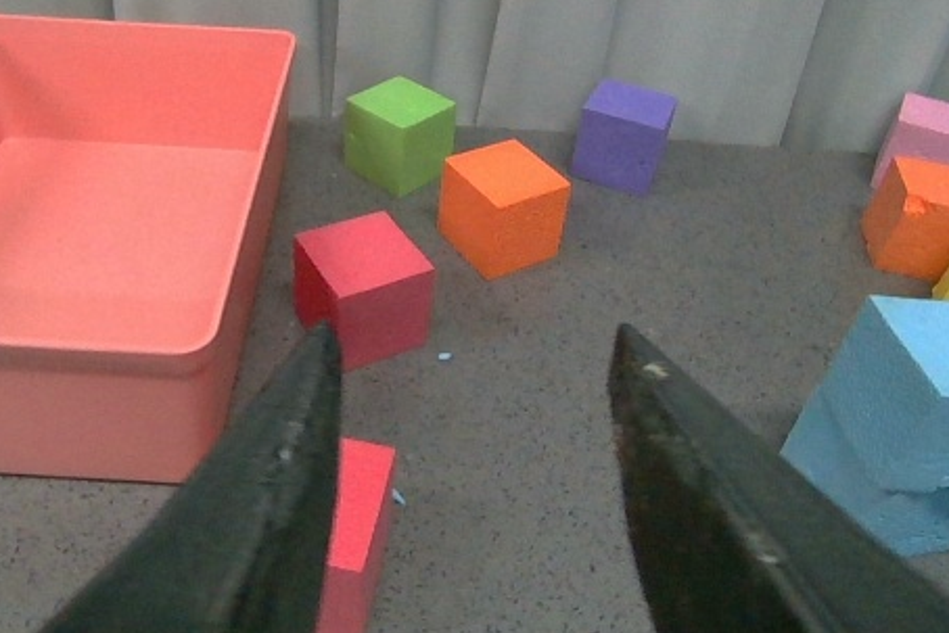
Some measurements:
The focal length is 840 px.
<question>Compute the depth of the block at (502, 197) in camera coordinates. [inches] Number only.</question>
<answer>20.7</answer>
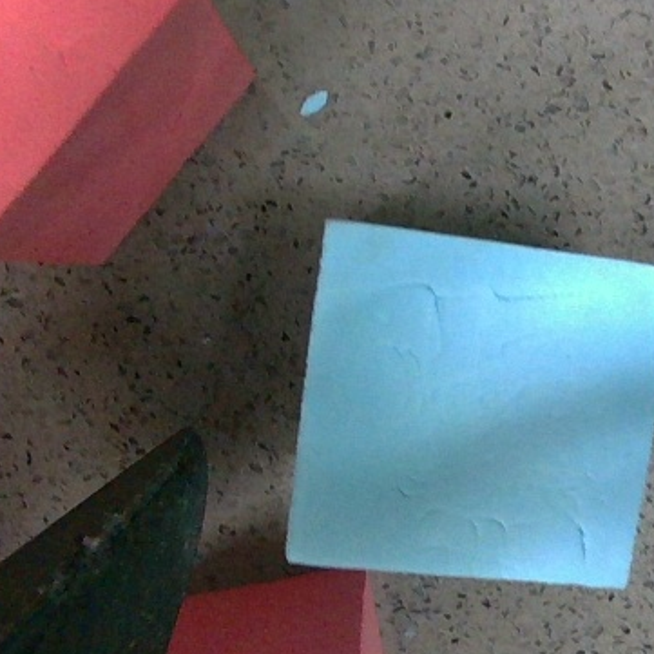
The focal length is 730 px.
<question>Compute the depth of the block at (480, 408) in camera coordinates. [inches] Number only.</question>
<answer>4.7</answer>
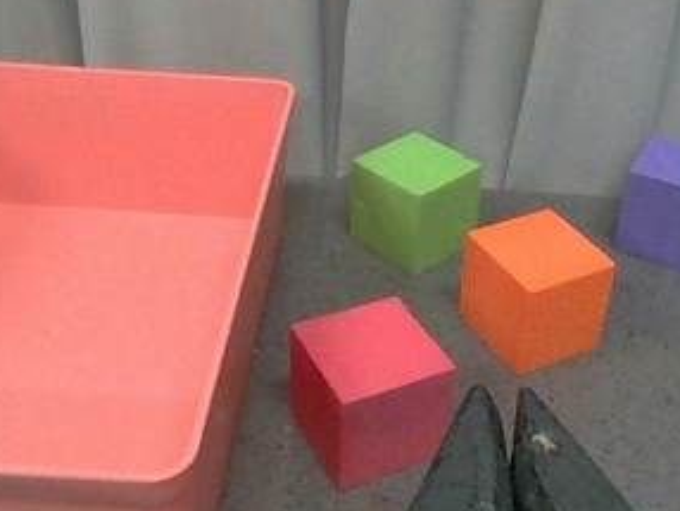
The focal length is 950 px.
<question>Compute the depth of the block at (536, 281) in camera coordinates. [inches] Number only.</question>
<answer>20.0</answer>
